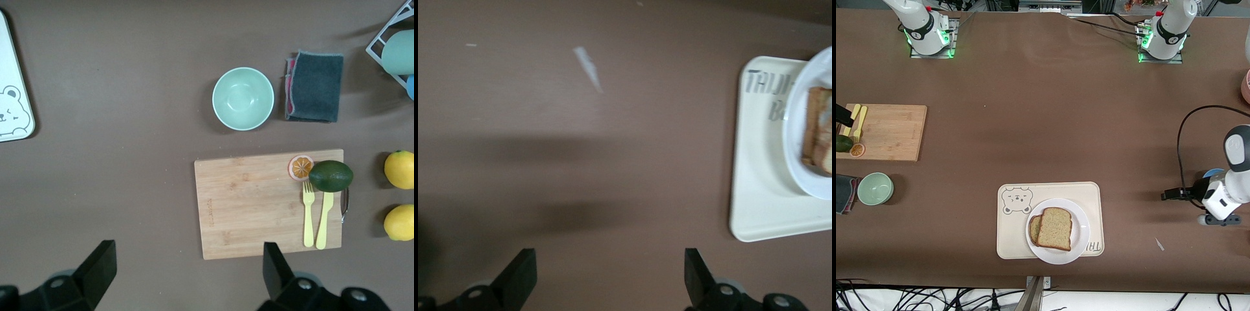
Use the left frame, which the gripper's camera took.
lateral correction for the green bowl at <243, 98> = right
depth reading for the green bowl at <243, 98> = 52.4 cm
